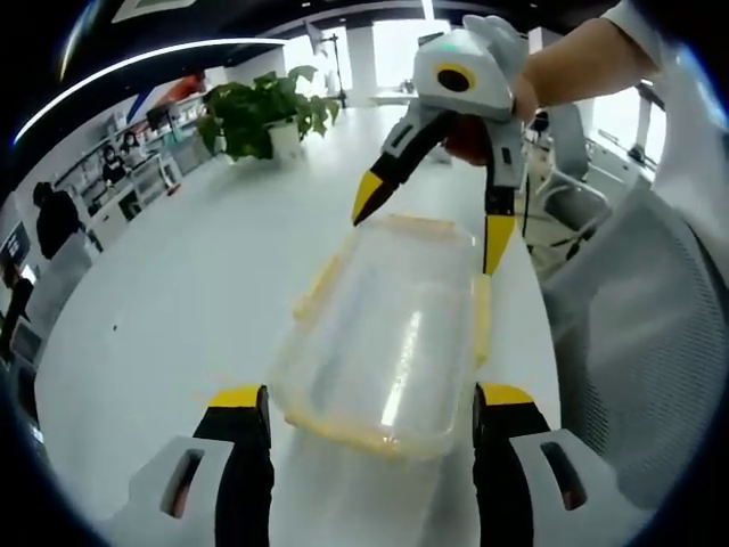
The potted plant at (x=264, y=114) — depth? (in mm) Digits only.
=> 448
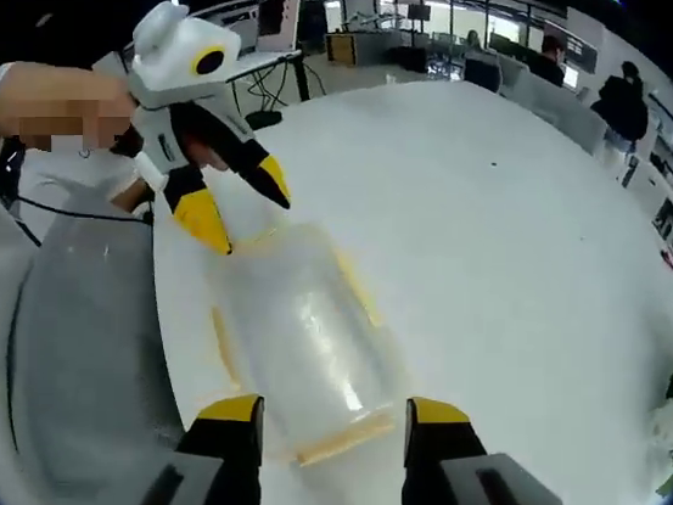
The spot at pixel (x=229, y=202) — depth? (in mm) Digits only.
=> 372
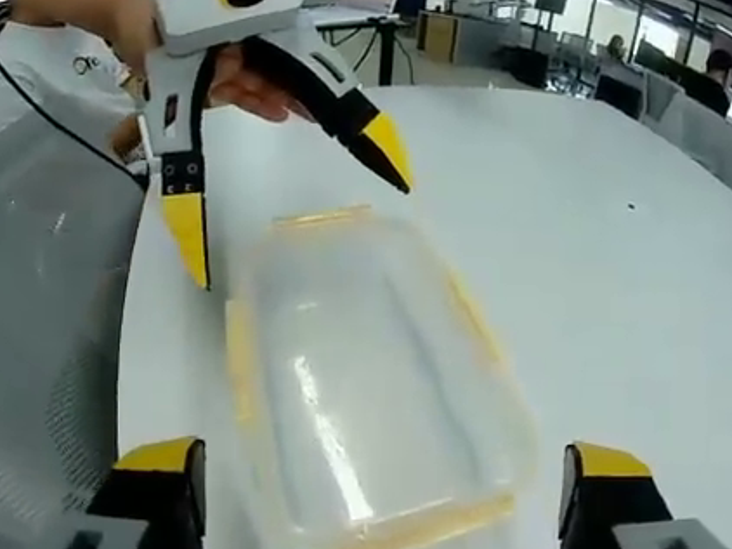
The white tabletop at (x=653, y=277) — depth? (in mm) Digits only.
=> 304
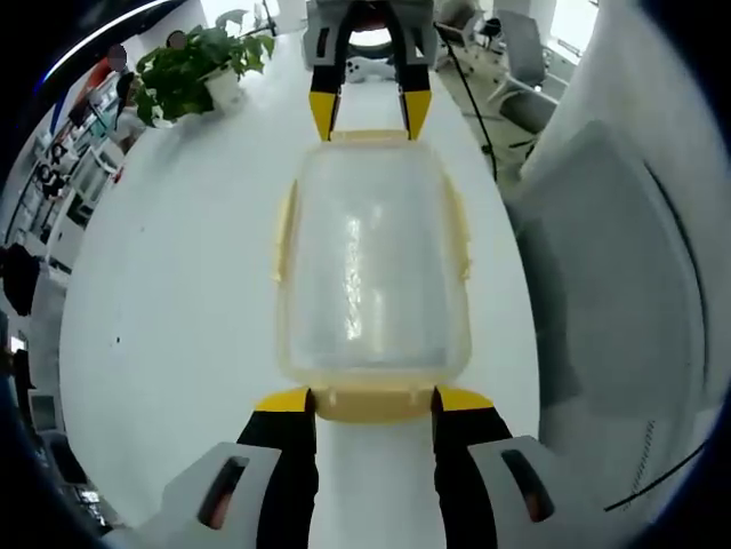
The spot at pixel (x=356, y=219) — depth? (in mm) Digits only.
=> 222
